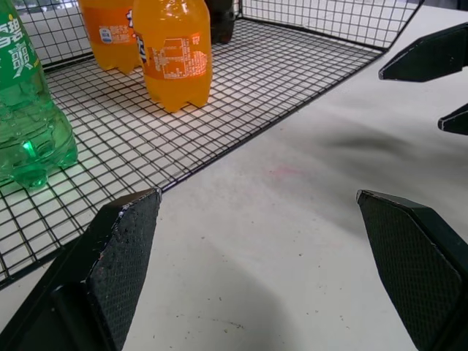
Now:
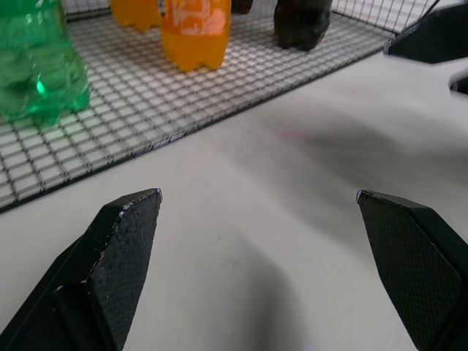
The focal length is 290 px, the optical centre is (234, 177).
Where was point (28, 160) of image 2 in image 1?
[19, 230]
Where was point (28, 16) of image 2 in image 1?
[8, 88]
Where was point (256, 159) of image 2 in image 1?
[251, 202]
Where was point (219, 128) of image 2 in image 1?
[210, 172]
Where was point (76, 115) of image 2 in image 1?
[65, 173]
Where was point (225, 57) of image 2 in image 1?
[211, 92]
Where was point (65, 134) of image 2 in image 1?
[55, 196]
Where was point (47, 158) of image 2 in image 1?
[37, 224]
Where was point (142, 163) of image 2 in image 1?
hidden
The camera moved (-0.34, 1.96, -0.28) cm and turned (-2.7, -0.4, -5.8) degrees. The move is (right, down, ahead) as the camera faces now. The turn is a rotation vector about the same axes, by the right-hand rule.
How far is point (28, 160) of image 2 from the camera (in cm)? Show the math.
Match in image 1: (19, 230)
Lens distortion: small
Without the rotation = (19, 230) rotated by (2.7, 0.4, 5.8) degrees = (20, 194)
Shift in y = 194 - 160 = 34 px
Pixels from centre = 194 - 177 = 17 px
Depth = (focal length * move down - pixels from centre * move ahead) / shift = (290 * 1.96 - 17 * (-0.28)) / 34 = (568.4 - (-4.76)) / 34 = 573.16 / 34 = 16.9 cm
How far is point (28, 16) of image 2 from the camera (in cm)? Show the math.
Match in image 1: (8, 88)
Lens distortion: small
Without the rotation = (8, 88) rotated by (2.7, 0.4, 5.8) degrees = (18, 51)
Shift in y = 51 - 16 = 35 px
Pixels from centre = 51 - 177 = -126 px
Depth = (focal length * move down - pixels from centre * move ahead) / shift = (290 * 1.96 - (-126) * (-0.28)) / 35 = (568.4 - 35.28) / 35 = 533.12 / 35 = 15.2 cm
